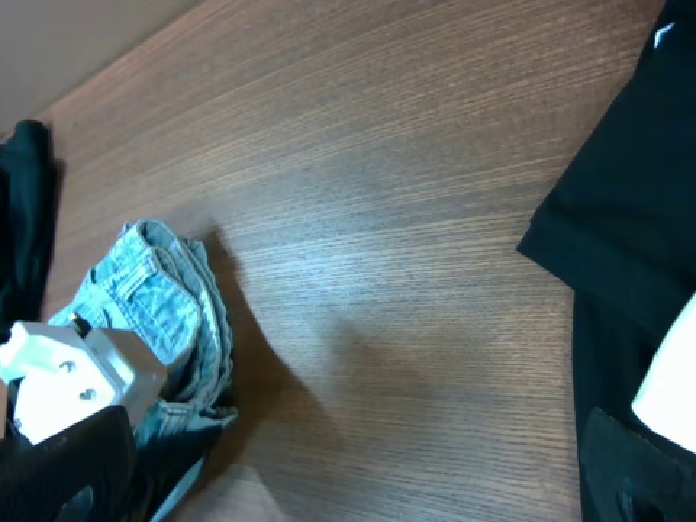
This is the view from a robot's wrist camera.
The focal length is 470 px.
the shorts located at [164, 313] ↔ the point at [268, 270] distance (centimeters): 7.6
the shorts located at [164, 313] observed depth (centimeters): 32.6
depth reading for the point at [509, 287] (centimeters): 24.1
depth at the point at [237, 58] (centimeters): 38.1
